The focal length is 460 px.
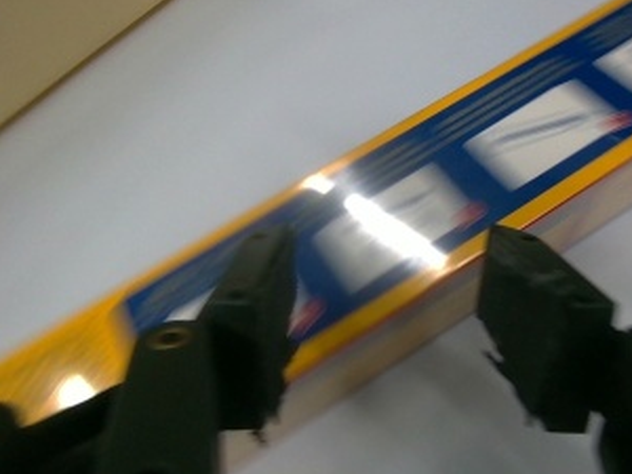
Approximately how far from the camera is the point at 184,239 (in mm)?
209

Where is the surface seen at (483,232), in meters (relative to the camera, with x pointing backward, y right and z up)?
(-0.131, 0.049, 0.001)

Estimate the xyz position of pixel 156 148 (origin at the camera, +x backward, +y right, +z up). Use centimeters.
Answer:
(-23.9, -8.1, 4.5)

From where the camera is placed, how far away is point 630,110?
140 millimetres

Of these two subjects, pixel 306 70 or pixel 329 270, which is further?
pixel 306 70

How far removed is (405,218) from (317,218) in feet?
0.085

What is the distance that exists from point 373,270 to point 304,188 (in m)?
0.033

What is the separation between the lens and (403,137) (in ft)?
0.489

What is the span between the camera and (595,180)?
132mm

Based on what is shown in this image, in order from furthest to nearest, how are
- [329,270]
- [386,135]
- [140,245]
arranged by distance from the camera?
[140,245] > [386,135] > [329,270]

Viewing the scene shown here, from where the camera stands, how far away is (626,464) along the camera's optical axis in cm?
6.0

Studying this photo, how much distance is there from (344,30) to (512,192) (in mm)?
159

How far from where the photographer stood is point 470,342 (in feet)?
0.532

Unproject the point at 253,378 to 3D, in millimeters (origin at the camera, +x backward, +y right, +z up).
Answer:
(-72, -10, -22)

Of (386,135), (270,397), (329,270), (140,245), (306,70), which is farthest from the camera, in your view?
(306,70)

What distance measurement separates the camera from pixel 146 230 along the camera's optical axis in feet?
0.706

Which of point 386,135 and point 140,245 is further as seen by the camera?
point 140,245

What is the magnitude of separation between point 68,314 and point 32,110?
138 mm

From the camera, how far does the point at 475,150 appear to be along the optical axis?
145 millimetres

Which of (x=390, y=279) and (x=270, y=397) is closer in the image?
(x=270, y=397)

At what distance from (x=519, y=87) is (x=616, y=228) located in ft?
0.226

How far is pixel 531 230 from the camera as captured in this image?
13.2 centimetres

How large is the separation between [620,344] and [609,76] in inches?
4.68
